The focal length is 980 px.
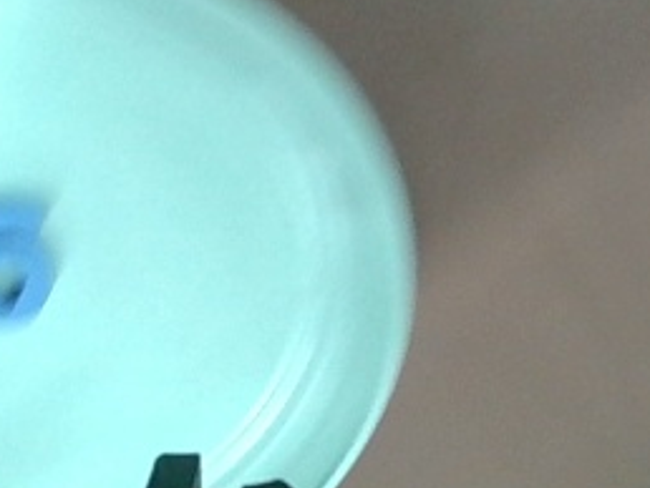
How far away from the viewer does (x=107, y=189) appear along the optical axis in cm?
24.7

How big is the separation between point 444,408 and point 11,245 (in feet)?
0.492

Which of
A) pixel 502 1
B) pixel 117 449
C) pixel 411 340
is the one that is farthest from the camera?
pixel 411 340

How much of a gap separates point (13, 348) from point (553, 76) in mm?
166

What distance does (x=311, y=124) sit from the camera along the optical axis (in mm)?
241

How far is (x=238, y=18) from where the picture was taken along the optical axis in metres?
0.217

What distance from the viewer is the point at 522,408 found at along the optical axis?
1.080 feet

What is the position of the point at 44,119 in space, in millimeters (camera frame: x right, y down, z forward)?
(-68, -30, 233)

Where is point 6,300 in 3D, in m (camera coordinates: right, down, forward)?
(-0.081, 0.014, 0.246)

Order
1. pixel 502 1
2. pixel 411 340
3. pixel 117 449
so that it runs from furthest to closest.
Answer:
pixel 411 340 → pixel 117 449 → pixel 502 1

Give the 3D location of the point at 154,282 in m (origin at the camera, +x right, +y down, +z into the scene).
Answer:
(-0.046, 0.010, 0.262)

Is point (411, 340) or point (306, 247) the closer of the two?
point (306, 247)

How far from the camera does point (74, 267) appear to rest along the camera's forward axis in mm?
254

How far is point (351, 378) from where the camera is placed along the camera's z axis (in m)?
0.277

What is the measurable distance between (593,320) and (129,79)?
0.566 feet

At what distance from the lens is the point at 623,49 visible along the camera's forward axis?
0.279 m

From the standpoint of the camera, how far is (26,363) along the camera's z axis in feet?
0.860

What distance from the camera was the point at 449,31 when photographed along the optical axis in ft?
0.855

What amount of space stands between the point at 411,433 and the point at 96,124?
148 mm

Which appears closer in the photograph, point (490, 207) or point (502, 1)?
point (502, 1)

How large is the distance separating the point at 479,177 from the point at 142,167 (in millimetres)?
99

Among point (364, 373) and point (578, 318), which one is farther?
point (578, 318)

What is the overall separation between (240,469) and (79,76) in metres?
0.127
